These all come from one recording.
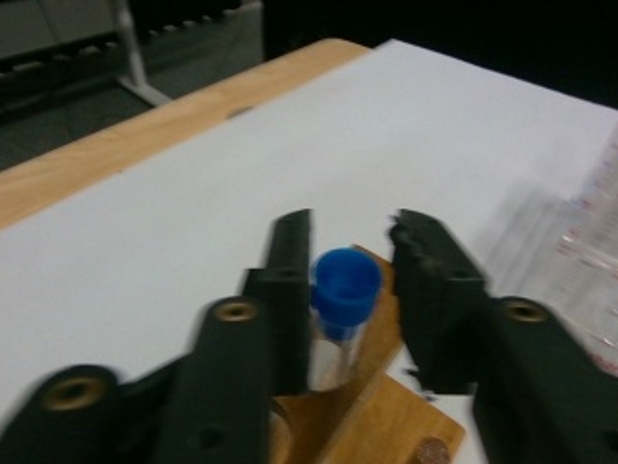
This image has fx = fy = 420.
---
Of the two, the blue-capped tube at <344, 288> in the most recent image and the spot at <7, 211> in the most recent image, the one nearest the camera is the blue-capped tube at <344, 288> in the most recent image.
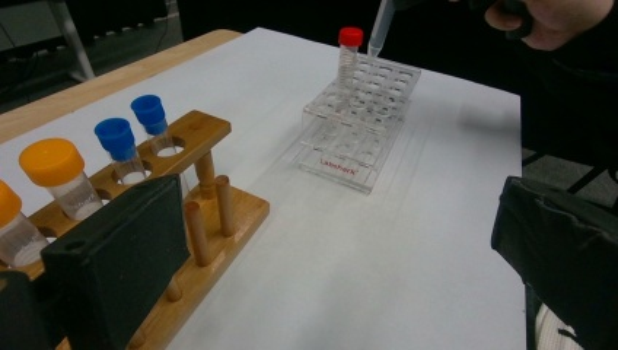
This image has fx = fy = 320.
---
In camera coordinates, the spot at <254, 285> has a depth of 23.3 centimeters.
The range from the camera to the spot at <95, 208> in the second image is 16.3 centimeters.
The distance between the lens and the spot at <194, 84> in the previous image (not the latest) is 177.9 centimeters.
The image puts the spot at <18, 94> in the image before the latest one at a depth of 165.4 centimeters.
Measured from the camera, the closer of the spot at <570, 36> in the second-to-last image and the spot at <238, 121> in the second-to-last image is the spot at <238, 121> in the second-to-last image.
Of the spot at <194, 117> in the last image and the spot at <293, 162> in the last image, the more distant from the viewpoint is the spot at <293, 162> in the last image.
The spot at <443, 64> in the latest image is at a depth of 99.2 centimeters.
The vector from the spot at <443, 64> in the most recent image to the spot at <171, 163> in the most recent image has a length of 100.5 centimeters.
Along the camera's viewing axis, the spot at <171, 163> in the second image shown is 19.6 centimeters out.
